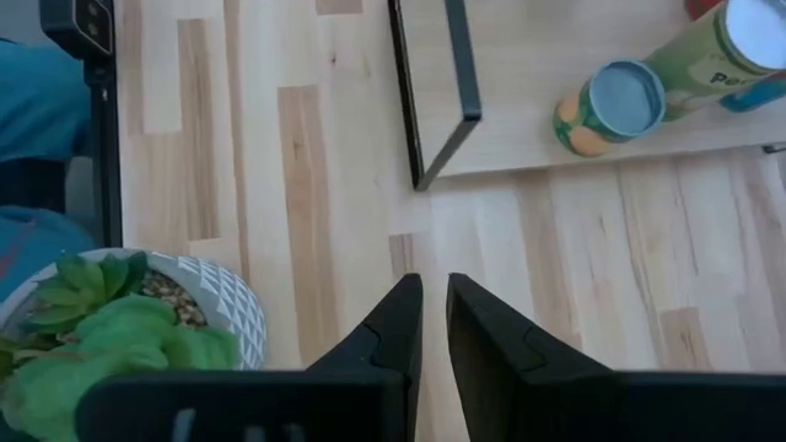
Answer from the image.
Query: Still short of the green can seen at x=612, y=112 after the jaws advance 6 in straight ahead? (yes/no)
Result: Yes.
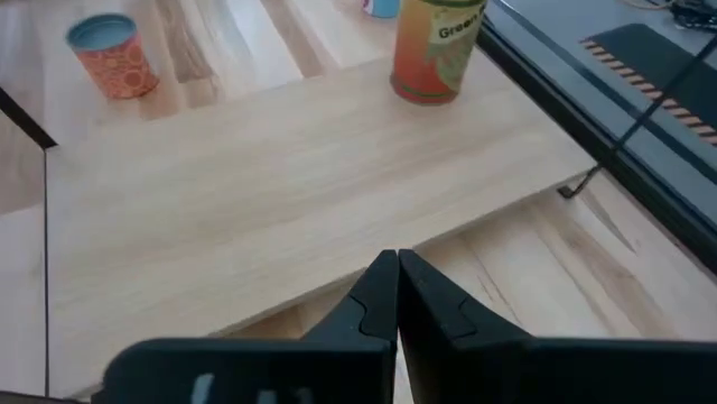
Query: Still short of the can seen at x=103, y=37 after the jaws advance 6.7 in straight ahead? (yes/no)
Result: Yes.
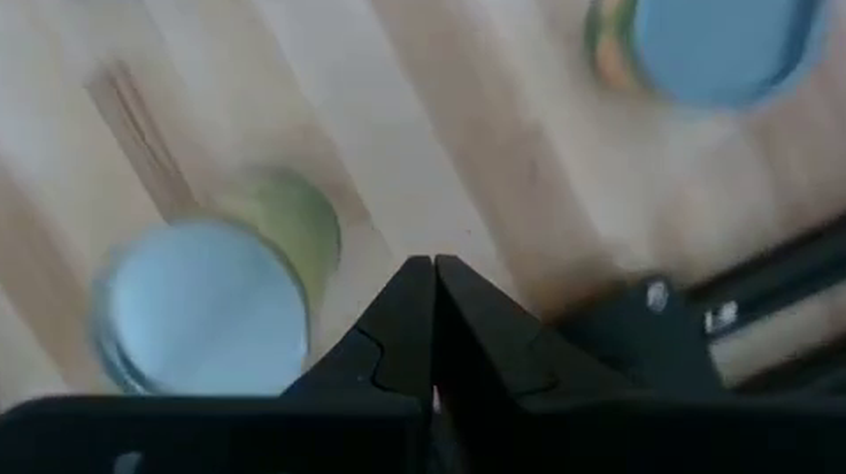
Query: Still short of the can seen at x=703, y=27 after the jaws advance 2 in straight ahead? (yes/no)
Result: Yes.
